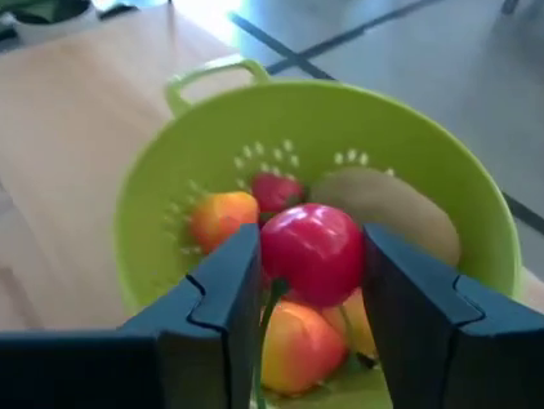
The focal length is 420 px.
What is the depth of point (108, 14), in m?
0.546
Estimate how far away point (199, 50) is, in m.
0.346
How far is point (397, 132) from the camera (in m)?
0.206
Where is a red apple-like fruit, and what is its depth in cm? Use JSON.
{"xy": [312, 252], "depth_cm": 9.8}
